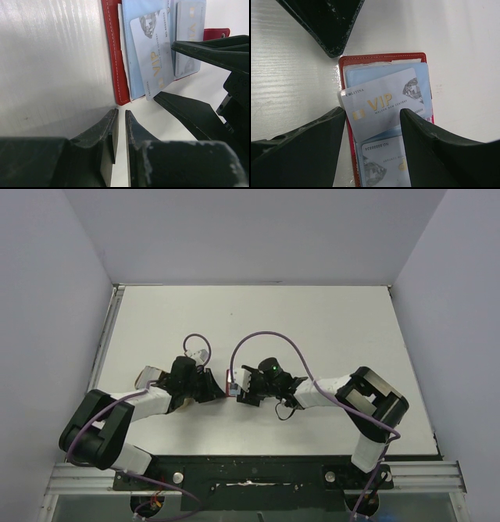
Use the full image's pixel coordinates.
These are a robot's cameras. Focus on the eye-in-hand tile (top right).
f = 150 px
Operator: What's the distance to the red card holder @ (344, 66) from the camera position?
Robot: 15.3 cm
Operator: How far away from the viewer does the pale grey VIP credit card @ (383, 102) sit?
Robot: 15.9 cm
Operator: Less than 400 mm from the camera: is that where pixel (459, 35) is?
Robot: yes
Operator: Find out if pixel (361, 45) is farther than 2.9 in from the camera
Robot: yes
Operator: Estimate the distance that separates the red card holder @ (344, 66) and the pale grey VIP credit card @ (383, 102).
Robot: 5.4 cm
